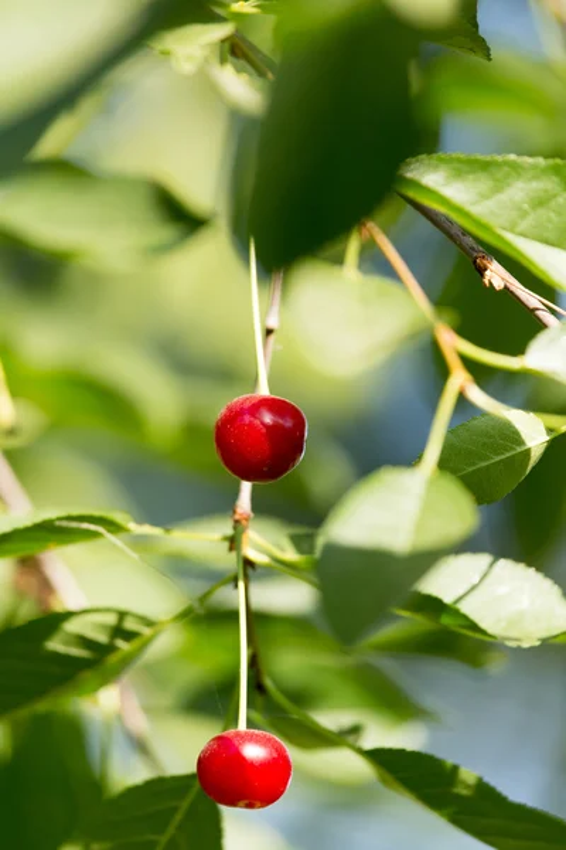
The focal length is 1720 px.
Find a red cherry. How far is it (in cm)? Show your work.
Pixel: (261, 437)
Endpoints: (217, 448), (306, 427)
Size in the image = sqrt((306 - 217)**2 + (448 - 427)**2) = 91 px
Actual size ~ 1.8 cm
Depth = focal length * actual size / size in the image = 1720 * 1.8 / 91 = 34.0 cm
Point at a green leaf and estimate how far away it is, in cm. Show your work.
Pixel: (388, 543)
Endpoints: (326, 612), (447, 473)
Size in the image = sqrt((447 - 326)**2 + (612 - 473)**2) = 184 px
Actual size ~ 3.0 cm
Depth = focal length * actual size / size in the image = 1720 * 3.0 / 184 = 28.0 cm
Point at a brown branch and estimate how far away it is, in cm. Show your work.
Pixel: (488, 265)
Endpoints: (402, 194), (555, 325)
Size in the image = sqrt((555 - 402)**2 + (325 - 194)**2) = 201 px
Actual size ~ 3.7 cm
Depth = focal length * actual size / size in the image = 1720 * 3.7 / 201 = 31.7 cm
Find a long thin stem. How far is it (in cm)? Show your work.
Pixel: (242, 626)
Endpoints: (239, 524), (244, 728)
Size in the image = sqrt((244 - 239)**2 + (728 - 524)**2) = 204 px
Actual size ~ 4.0 cm
Depth = focal length * actual size / size in the image = 1720 * 4.0 / 204 = 33.7 cm
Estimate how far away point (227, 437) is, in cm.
33.3
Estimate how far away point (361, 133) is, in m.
0.25
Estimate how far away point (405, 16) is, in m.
0.24
